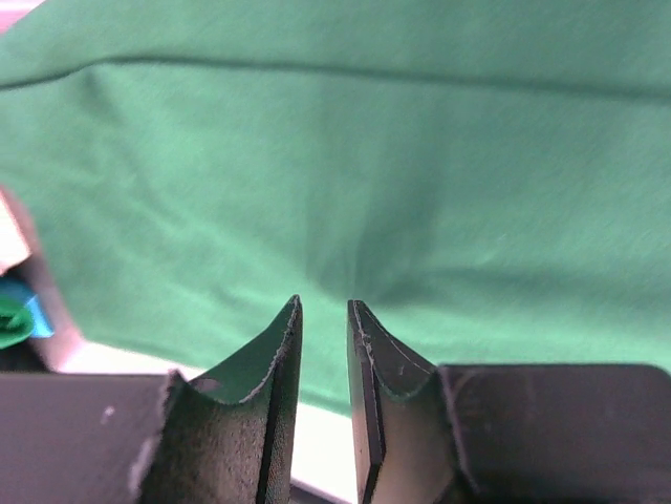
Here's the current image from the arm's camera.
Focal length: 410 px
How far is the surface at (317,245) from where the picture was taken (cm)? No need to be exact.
approx. 16 cm
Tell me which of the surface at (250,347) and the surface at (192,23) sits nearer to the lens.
the surface at (250,347)
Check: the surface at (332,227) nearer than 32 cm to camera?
yes
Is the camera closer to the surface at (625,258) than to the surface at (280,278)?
yes
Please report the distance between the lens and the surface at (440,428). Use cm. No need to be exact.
approx. 4 cm
